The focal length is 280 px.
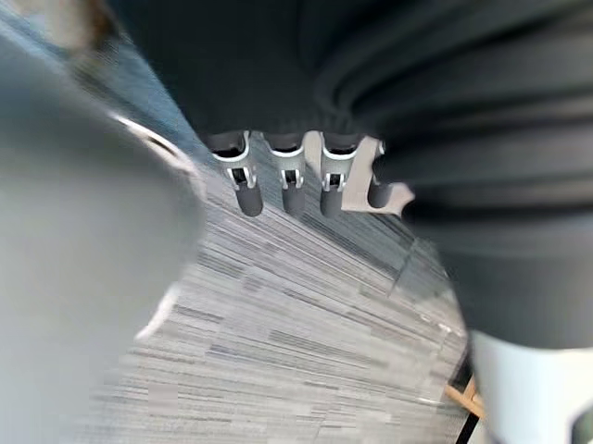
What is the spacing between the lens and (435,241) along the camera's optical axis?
7.0 cm

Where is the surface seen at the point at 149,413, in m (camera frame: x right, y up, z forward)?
(-0.375, -0.444, 0.683)

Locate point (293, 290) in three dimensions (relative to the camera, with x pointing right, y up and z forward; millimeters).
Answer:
(-31, -171, 799)

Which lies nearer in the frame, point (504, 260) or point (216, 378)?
point (504, 260)

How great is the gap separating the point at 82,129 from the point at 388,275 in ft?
3.053

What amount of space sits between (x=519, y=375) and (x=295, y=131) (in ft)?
0.308

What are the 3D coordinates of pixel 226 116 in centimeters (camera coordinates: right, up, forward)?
(-2.4, 3.6, 8.7)

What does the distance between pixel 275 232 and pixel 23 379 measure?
65.3cm

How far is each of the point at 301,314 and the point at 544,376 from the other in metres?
0.786

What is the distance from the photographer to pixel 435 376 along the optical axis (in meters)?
1.156

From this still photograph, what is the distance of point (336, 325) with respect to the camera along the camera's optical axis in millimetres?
883

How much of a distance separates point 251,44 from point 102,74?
625mm

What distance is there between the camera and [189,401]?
0.727 m

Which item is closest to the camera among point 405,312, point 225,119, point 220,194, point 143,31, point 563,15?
point 563,15

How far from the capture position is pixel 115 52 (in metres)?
0.511

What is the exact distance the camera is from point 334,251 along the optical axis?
2.735ft

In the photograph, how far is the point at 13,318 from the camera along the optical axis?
8.6 cm

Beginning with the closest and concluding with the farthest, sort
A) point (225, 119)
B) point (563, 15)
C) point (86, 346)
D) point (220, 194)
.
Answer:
point (563, 15)
point (225, 119)
point (86, 346)
point (220, 194)

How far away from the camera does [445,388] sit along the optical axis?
119.9cm

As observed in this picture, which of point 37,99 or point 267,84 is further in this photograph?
point 37,99

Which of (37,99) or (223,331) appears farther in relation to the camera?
(223,331)

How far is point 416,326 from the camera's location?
1042mm

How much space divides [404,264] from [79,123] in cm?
97.0
